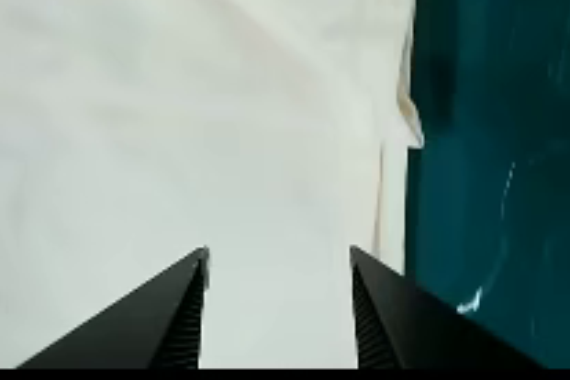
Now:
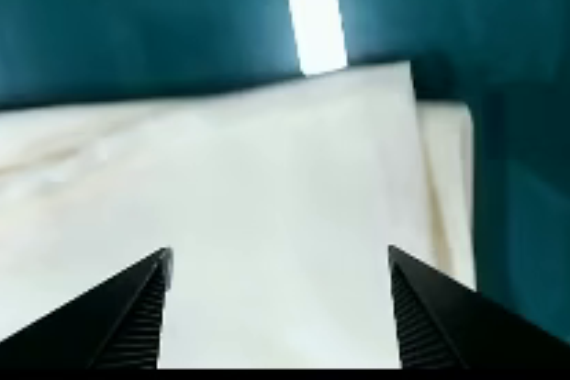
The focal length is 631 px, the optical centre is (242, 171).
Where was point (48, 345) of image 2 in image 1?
on the gripper
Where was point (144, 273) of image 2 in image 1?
on the gripper
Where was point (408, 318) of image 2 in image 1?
on the gripper
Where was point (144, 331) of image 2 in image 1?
on the gripper
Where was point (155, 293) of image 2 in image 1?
on the gripper
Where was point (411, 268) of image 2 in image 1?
on the gripper
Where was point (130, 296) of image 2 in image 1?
on the gripper
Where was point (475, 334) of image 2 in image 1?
on the gripper
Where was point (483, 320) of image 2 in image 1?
on the gripper
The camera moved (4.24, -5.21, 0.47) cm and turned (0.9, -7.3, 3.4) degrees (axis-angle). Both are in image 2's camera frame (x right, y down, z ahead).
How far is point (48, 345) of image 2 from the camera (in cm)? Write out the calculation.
In image 1: it moves with the camera, so can't triangulate
Depth: about 11.0 cm
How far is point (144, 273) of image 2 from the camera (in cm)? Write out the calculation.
In image 1: it moves with the camera, so can't triangulate
Depth: about 14.8 cm
